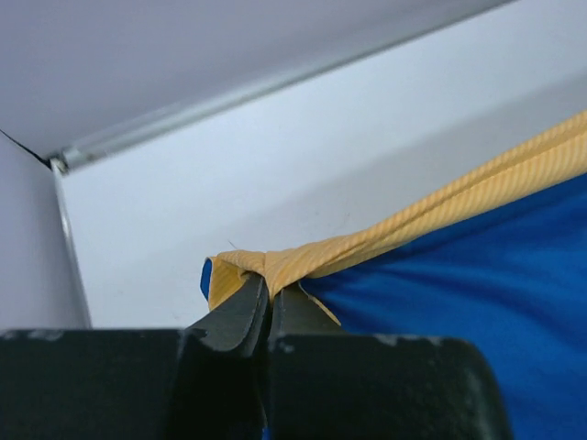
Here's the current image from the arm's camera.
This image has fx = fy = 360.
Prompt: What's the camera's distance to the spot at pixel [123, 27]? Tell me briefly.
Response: It's 15.9 inches away.

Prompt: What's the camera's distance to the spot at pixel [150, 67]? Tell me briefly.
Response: It's 18.2 inches away.

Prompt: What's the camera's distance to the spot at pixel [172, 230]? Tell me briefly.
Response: It's 19.1 inches away.

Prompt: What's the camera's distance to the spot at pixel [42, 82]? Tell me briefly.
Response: It's 16.7 inches away.

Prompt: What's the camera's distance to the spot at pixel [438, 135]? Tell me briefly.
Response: It's 19.9 inches away.

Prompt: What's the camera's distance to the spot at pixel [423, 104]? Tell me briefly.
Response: It's 20.9 inches away.

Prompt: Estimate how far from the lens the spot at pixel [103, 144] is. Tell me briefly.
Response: Roughly 21.3 inches from the viewpoint.

